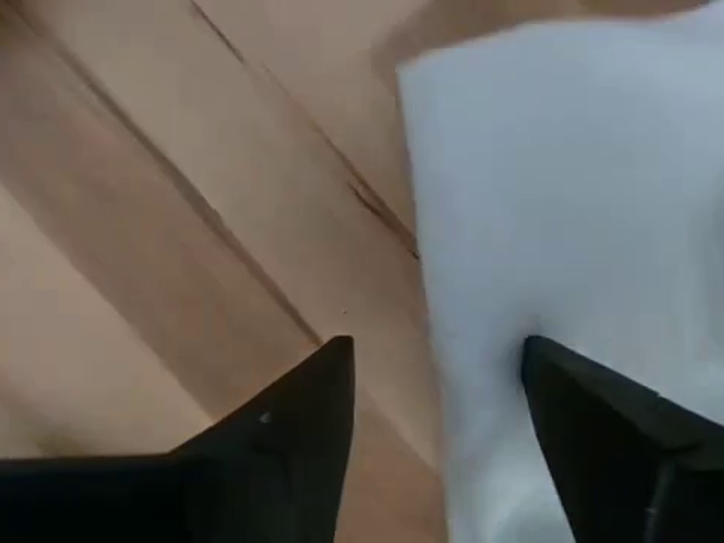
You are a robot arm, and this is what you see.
- depth order the spot at pixel (190, 293) vs the spot at pixel (477, 32) - farther: The spot at pixel (190, 293).
- the white garment at pixel (593, 196) range from camera: 0.105 m.
- true distance the white garment at pixel (593, 196) to the spot at pixel (344, 328): 0.072 m.
- the spot at pixel (370, 261)-the spot at pixel (628, 398) closer to camera: The spot at pixel (628, 398).
- farther object (the spot at pixel (453, 160) | the spot at pixel (344, 328)): The spot at pixel (344, 328).
- depth reading for the spot at pixel (427, 76): 0.105 m.
- the spot at pixel (427, 76) ↔ the spot at pixel (370, 261) distance: 0.049 m.
- spatial distance the spot at pixel (628, 398) to the spot at pixel (477, 32): 0.087 m.
